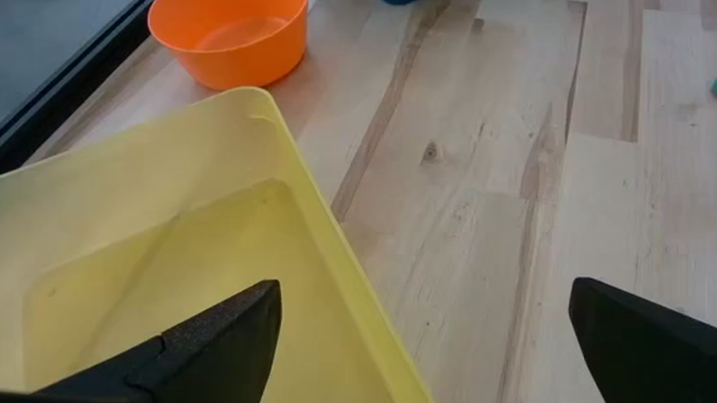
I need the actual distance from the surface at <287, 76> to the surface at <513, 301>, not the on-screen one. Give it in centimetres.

About 24.0 centimetres.

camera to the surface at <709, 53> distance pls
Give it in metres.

0.314 metres, roughly.

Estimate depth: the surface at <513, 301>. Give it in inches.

Its depth is about 8.9 inches.

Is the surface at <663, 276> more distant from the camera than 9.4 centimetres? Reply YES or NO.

YES

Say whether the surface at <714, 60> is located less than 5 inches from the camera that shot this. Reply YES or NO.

NO

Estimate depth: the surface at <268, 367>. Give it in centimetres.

I'd say 9.7 centimetres.

